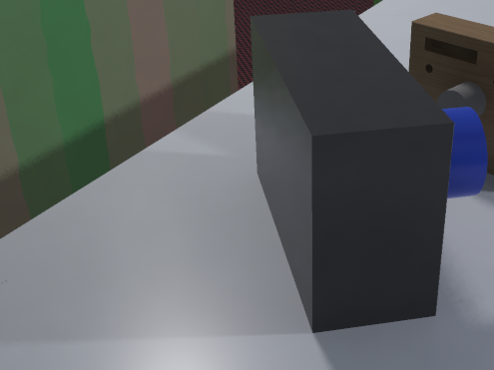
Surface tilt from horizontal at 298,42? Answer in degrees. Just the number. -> 0
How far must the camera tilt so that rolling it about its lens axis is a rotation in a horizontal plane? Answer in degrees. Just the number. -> 62
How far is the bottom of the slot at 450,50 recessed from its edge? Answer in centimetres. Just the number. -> 0.9
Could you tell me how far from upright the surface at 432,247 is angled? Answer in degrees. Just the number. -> 0
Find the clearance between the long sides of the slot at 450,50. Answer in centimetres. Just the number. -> 0.9
